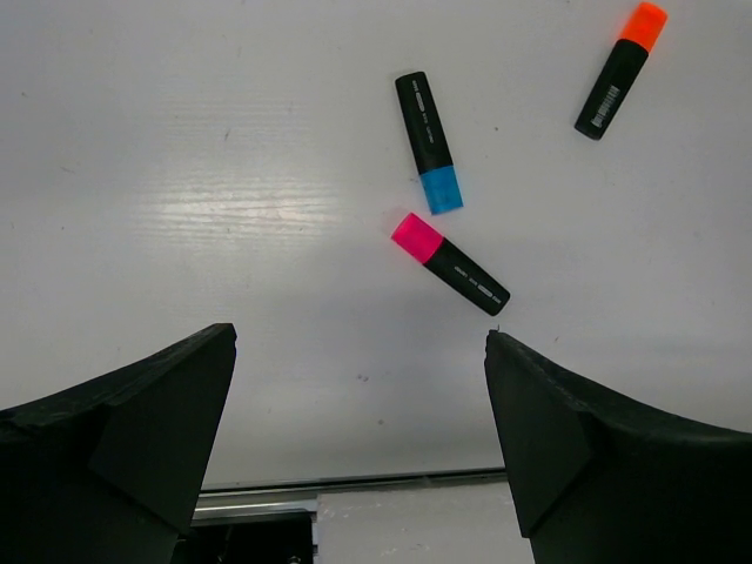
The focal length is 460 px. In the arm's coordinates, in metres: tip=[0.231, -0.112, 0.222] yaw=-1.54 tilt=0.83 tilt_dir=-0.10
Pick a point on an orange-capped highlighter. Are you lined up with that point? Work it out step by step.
Orange-capped highlighter: at (628, 58)
Where the gripper would land, going straight down: (331, 290)
Gap right in the picture ≈ 0.225 m
Gap up in the picture ≈ 0.180 m
Picture right, in the arm's axes = (cos(yaw), sin(yaw)) = (cos(-1.54), sin(-1.54)) = (0.031, -1.000)
Picture up, in the arm's axes = (-sin(yaw), cos(yaw)) = (1.000, 0.031)
Move = gap right × picture right + gap up × picture up = 0.225 × (0.031, -1.000) + 0.180 × (1.000, 0.031) = (0.187, -0.219) m
Goal = tip + move = (0.231, -0.112) + (0.187, -0.219) = (0.418, -0.331) m
Distance to move = √(0.187² + (-0.219)²) = 0.288 m
Lined up (within 0.02 m)? 0.288 ≥ 0.02, so no
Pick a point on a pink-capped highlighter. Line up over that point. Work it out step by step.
Pink-capped highlighter: at (429, 247)
Where the gripper would land, going straight down: (331, 290)
Gap right in the picture ≈ 0.072 m
Gap up in the picture ≈ 0.034 m
Picture right, in the arm's axes = (cos(yaw), sin(yaw)) = (cos(-1.54), sin(-1.54)) = (0.031, -1.000)
Picture up, in the arm's axes = (-sin(yaw), cos(yaw)) = (1.000, 0.031)
Move = gap right × picture right + gap up × picture up = 0.072 × (0.031, -1.000) + 0.034 × (1.000, 0.031) = (0.036, -0.071) m
Goal = tip + move = (0.231, -0.112) + (0.036, -0.071) = (0.267, -0.183) m
Distance to move = √(0.036² + (-0.071)²) = 0.080 m
Lined up before moving (within 0.02 m)? 0.080 ≥ 0.02, so no
